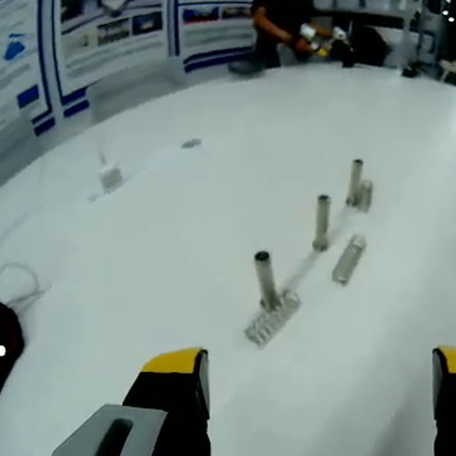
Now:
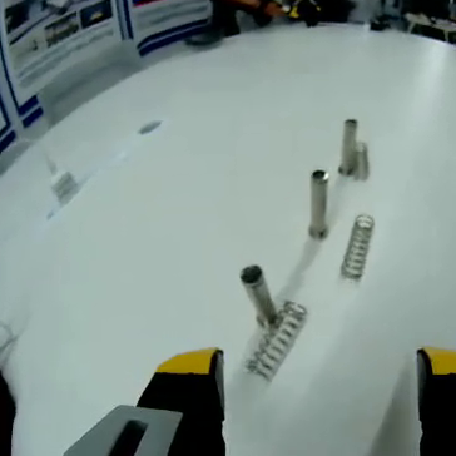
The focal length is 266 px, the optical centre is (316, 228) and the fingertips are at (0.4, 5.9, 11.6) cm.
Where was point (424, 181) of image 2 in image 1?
[417, 216]
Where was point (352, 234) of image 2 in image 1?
[346, 250]
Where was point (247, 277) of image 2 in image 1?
[259, 256]
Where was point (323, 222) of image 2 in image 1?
[325, 238]
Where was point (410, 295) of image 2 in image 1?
[387, 302]
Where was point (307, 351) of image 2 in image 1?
[296, 331]
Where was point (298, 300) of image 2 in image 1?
[295, 291]
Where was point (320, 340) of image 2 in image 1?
[307, 324]
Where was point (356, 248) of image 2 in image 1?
[347, 261]
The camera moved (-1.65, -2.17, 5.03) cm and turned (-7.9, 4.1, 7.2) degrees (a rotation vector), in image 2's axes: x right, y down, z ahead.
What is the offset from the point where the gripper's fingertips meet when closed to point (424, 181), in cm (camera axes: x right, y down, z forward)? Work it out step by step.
Match in image 1: (417, 216)
Lens distortion: small
With the camera's turn undone = (417, 216) rotated by (7.9, -4.1, -7.2) degrees = (393, 168)
Disparity in x = 393 - 424 = -31 px
Pixels from centre = 393 - 316 = 77 px
Depth = (focal length × move right - pixels from centre × move ahead) / disparity = (266 × (-1.65) - 77 × 5.03) / (-31) = (-438.9 - 387.31) / (-31) = -826.21 / (-31) = 26.7 cm
Right of the camera ≈ 11.5 cm
Down from the camera ≈ -5.1 cm
From the fingertips = (right, down, depth) - fingertips = (11.5, -5.1, 26.7) - (0.4, 5.9, 11.6) = (11.1, -11.0, 15.1) cm
Between the fingers? no
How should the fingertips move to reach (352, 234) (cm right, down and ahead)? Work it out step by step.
Match in image 1: (346, 250)
Lens distortion: small
With the camera's turn undone = (346, 250) rotated by (7.9, -4.1, -7.2) degrees = (327, 211)
Disparity in x = 327 - 352 = -25 px
Pixels from centre = 327 - 316 = 11 px
Depth = (focal length × move right - pixels from centre × move ahead) / disparity = (266 × (-1.65) - 11 × 5.03) / (-25) = (-438.9 - 55.33) / (-25) = -494.23 / (-25) = 19.8 cm
Right of the camera = (x - centre x) × depth / focal length = (352 - 316) × 19.8 / 266 = 2.7 cm
Down from the camera = (y - centre y) × depth / focal length = (234 - 228) × 19.8 / 266 = 0.4 cm
From the fingertips = (right, down, depth) - fingertips = (2.7, 0.4, 19.8) - (0.4, 5.9, 11.6) = (2.3, -5.5, 8.2) cm
Between the fingers? no
